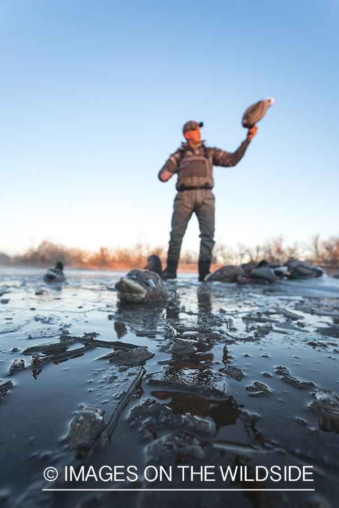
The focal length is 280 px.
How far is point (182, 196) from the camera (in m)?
2.92
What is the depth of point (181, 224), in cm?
292.1
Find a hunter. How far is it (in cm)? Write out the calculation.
Position in the image: (195, 192)
Endpoints: (174, 278), (202, 122)
Apparent size = √((202 − 174)² + (278 − 122)²) = 158 px
Real size ≈ 166.1 cm
Depth = focal length × real size / apparent size = 280 × 166.1 / 158 = 294.4 cm
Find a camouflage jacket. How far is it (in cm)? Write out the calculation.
Position in the image: (205, 152)
Endpoints: (166, 161), (245, 149)
Apparent size = √((245 − 166)² + (161 − 149)²) = 80 px
Real size ≈ 85.2 cm
Depth = focal length × real size / apparent size = 280 × 85.2 / 80 = 298.2 cm
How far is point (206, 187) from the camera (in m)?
2.88
